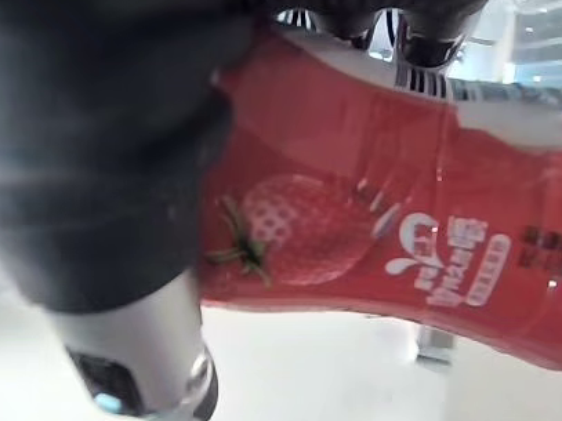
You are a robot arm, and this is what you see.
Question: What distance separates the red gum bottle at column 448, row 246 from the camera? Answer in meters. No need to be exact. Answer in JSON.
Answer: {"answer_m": 0.08}

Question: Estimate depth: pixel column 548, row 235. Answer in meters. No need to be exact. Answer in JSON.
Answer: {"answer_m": 0.08}

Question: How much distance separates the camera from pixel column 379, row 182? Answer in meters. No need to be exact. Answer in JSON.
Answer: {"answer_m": 0.08}

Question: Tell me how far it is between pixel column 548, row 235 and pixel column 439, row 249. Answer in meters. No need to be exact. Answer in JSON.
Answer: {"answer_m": 0.02}

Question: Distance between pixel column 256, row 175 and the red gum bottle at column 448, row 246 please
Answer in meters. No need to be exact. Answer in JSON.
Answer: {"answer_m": 0.04}

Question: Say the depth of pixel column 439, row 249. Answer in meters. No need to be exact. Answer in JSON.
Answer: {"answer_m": 0.08}

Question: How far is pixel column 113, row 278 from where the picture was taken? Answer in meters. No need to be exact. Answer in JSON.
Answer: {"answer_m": 0.06}

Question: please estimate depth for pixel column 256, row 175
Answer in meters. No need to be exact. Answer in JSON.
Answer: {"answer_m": 0.08}

